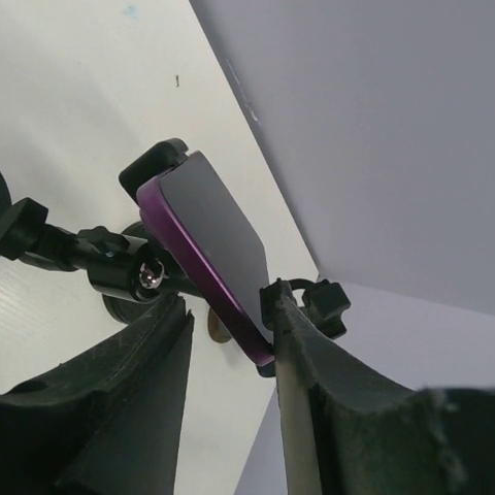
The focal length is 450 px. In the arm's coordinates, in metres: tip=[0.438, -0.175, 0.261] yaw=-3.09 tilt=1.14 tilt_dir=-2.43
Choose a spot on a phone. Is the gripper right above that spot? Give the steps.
Phone: pixel (194, 219)
Going straight down, the gripper lands at: (230, 302)
Gap right in the image ≈ -0.003 m
Gap up in the image ≈ 0.027 m
Image right, in the arm's axes = (cos(yaw), sin(yaw)) = (cos(-3.09), sin(-3.09)) = (-0.999, -0.052)
Image up, in the arm's axes = (-sin(yaw), cos(yaw)) = (0.052, -0.999)
Move = gap right × image right + gap up × image up = -0.003 × (-0.999, -0.052) + 0.027 × (0.052, -0.999) = (0.004, -0.027) m
Goal = tip + move = (0.438, -0.175) + (0.004, -0.027) = (0.442, -0.202) m
Length of the move = √(0.004² + (-0.027)²) = 0.027 m
Lined up (within 0.02 m)? 0.027 ≥ 0.02, so no
